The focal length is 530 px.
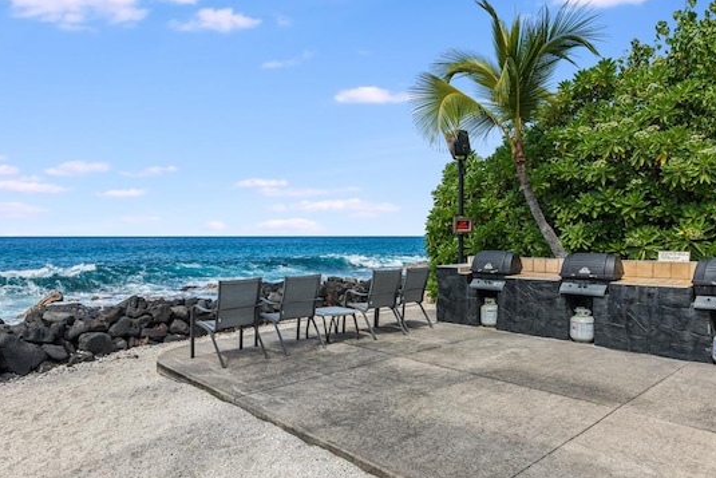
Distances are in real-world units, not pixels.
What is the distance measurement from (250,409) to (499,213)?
253 inches

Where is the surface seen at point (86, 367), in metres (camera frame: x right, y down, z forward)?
(-3.62, 1.72, 7.18)

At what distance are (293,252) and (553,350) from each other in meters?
56.4

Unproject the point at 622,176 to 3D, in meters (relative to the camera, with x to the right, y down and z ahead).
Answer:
(4.02, -0.95, 7.81)

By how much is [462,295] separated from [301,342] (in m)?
2.71

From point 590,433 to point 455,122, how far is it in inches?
241

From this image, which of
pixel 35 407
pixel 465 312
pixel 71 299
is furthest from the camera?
pixel 71 299

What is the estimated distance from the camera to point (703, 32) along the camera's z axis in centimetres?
1072

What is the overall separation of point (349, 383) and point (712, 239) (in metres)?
5.71

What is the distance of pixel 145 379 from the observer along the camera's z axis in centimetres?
590

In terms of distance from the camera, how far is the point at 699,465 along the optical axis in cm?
313

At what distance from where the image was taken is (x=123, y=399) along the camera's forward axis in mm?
5223

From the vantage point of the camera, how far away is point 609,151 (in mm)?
7490

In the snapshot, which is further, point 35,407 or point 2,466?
point 35,407

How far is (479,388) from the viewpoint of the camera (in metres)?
4.71

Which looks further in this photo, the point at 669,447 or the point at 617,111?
the point at 617,111

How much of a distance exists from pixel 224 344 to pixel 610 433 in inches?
193

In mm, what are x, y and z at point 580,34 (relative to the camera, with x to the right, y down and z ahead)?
(3519, -3239, 8186)

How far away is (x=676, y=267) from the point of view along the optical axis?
6526 mm

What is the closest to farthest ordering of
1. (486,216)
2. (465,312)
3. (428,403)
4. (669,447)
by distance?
(669,447), (428,403), (465,312), (486,216)

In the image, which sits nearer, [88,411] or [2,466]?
[2,466]

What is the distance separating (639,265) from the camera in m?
6.84

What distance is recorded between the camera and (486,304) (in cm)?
790
